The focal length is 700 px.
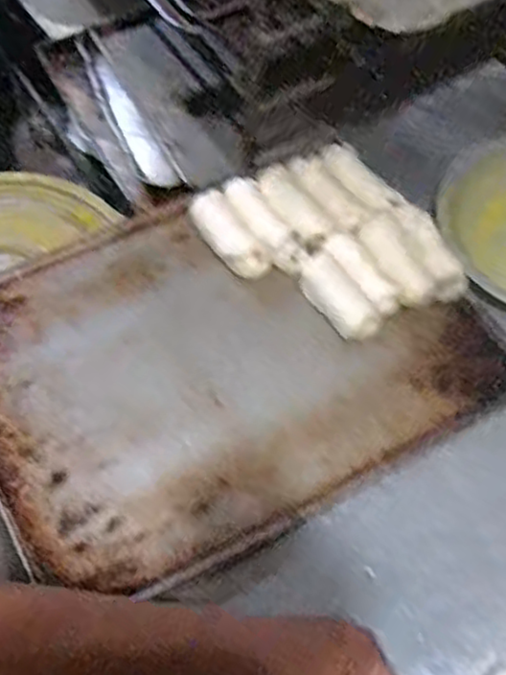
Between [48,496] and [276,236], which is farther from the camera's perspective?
[276,236]

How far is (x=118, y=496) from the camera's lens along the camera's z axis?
0.552 metres

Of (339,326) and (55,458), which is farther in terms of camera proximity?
(339,326)

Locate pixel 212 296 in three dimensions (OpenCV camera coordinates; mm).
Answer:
(-37, -36, 638)

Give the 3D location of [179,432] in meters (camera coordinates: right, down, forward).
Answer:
(-0.062, 0.080, 0.585)

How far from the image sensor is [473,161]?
28.86 inches

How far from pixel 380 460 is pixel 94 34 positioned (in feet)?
2.204

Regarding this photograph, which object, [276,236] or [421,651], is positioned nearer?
[421,651]

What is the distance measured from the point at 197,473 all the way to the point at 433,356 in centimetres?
22.9

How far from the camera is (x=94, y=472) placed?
0.560 metres

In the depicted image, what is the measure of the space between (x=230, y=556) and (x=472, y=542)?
196 millimetres

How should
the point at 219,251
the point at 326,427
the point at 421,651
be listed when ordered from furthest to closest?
the point at 219,251, the point at 326,427, the point at 421,651

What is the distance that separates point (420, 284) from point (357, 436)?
15.2cm

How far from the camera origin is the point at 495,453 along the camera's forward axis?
1.976 ft

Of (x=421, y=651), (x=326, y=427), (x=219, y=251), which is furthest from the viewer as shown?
(x=219, y=251)

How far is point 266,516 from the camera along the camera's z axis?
554 millimetres

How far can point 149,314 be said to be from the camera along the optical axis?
0.635 m

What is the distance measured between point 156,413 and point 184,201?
22.0cm

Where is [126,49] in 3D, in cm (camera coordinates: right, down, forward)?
(-16.2, -36.4, 91.9)

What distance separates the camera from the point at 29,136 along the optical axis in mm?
1768

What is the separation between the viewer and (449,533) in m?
0.565

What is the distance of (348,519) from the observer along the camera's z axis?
567mm

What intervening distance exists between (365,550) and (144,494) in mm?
184
